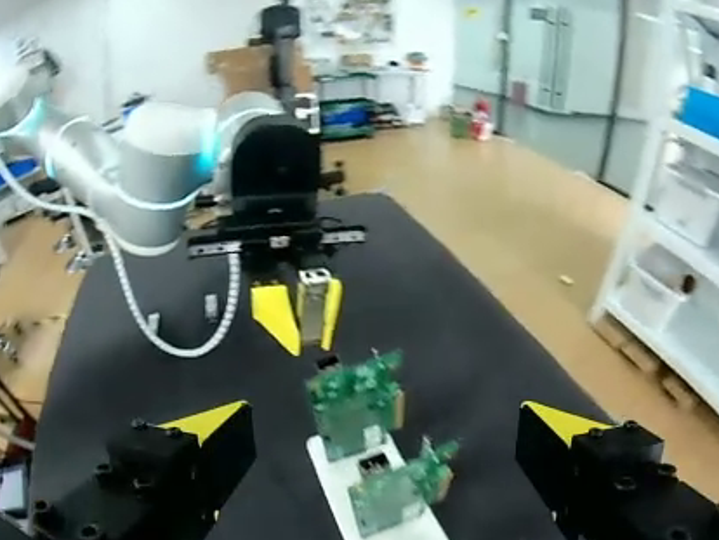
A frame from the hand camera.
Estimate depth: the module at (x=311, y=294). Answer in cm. Looks like 18.7 cm.
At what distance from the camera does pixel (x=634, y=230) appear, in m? It's roughly 1.134 m from the lens.
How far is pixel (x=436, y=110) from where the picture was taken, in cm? Roughly 448.6 cm.
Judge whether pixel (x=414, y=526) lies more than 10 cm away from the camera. Yes
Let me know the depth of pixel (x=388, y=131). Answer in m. About 4.043 m.
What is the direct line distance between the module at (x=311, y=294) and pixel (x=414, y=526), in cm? That's roughly 22.0 cm.
